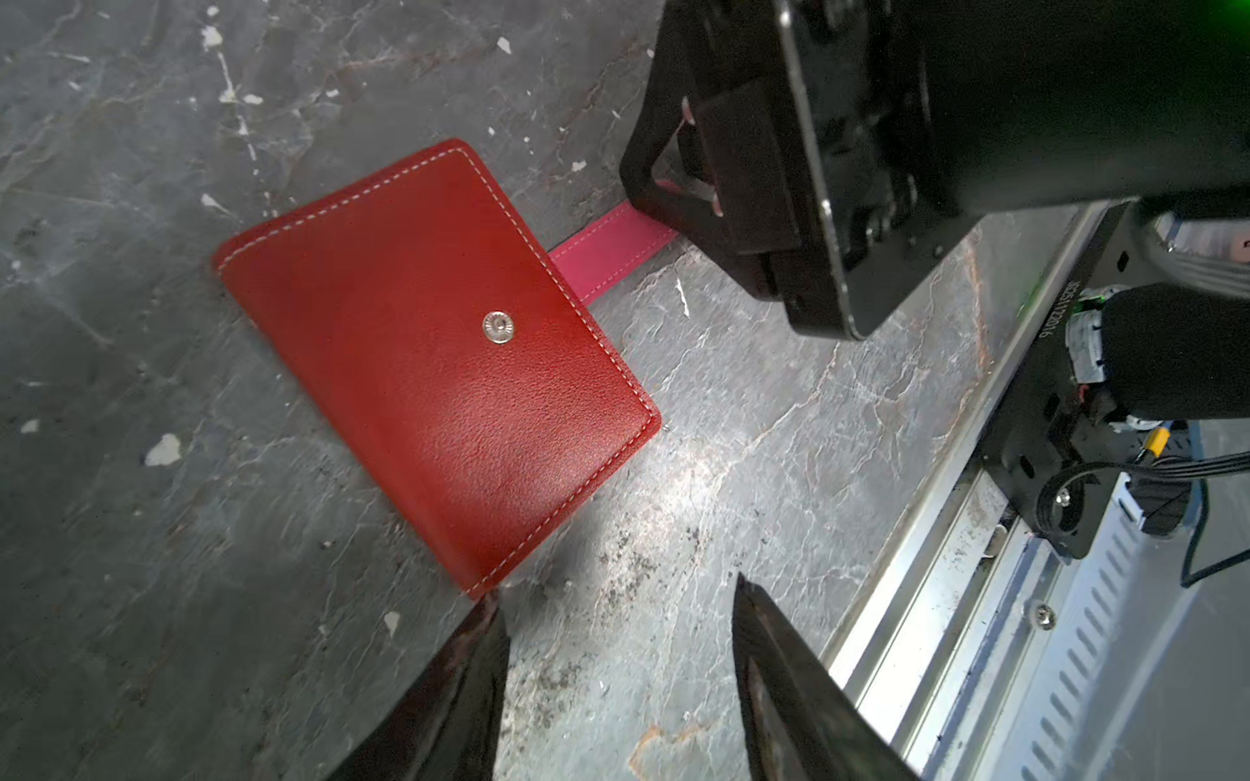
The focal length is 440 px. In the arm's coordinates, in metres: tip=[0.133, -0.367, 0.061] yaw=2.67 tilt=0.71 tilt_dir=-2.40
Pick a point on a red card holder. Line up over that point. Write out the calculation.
Red card holder: at (488, 432)
Where the gripper would land: (574, 569)
Offset right in the picture ≈ -0.029 m
Offset up in the picture ≈ 0.039 m
Picture right, in the arm's axes = (cos(yaw), sin(yaw)) = (cos(2.67), sin(2.67)) = (-0.891, 0.454)
Picture up, in the arm's axes = (-sin(yaw), cos(yaw)) = (-0.454, -0.891)
Move = offset right * picture right + offset up * picture up = -0.029 * (-0.891, 0.454) + 0.039 * (-0.454, -0.891) = (0.008, -0.048) m
Goal = tip + move = (0.133, -0.367) + (0.008, -0.048) = (0.141, -0.415) m
Distance to move = sqrt(0.008^2 + (-0.048)^2) = 0.049 m
Lined up before moving (within 0.02 m)? 0.049 >= 0.02, so no
